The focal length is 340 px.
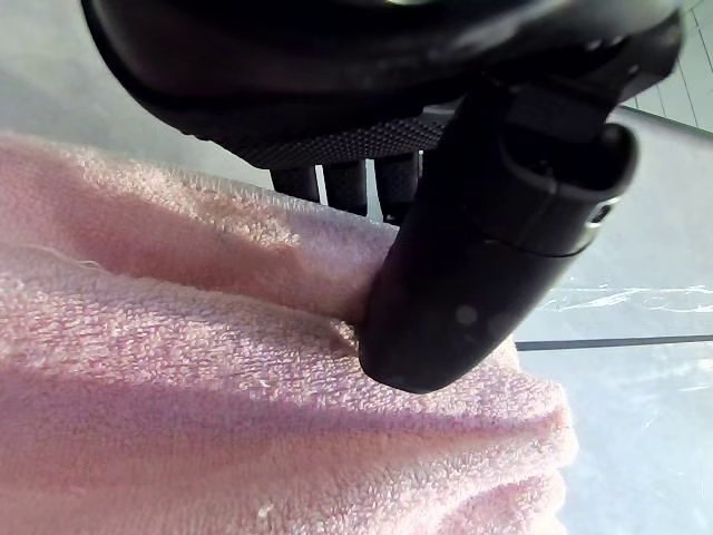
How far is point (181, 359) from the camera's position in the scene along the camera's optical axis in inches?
3.14

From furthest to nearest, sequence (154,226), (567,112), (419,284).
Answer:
(154,226), (419,284), (567,112)

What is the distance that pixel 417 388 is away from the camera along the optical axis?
7.5 cm

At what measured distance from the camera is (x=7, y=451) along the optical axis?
0.273 feet

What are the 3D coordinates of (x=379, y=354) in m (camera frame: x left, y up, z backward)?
(-0.002, -0.016, -0.074)

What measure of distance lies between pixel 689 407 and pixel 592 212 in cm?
36.5

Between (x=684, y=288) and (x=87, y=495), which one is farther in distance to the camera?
(x=684, y=288)

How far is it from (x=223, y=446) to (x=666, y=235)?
41.9 cm

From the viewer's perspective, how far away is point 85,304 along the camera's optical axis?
81mm

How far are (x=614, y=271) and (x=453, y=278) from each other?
30.1cm

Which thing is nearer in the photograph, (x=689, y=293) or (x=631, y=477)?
(x=631, y=477)

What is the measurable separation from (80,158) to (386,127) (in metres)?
0.093

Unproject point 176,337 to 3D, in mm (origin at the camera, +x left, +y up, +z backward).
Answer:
(46, -13, -80)

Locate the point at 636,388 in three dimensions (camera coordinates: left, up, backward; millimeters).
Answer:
(-214, -87, -274)

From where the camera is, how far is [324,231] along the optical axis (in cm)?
9.1

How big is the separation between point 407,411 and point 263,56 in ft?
0.271

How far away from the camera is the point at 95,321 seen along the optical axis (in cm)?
8.0

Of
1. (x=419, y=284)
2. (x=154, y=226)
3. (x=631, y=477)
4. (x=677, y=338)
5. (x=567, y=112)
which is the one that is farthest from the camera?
(x=677, y=338)

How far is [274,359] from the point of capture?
83 millimetres

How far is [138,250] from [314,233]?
0.047m

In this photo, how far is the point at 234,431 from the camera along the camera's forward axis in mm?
79

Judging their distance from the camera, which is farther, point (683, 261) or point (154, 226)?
point (683, 261)

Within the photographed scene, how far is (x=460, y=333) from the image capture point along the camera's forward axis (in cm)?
6.7
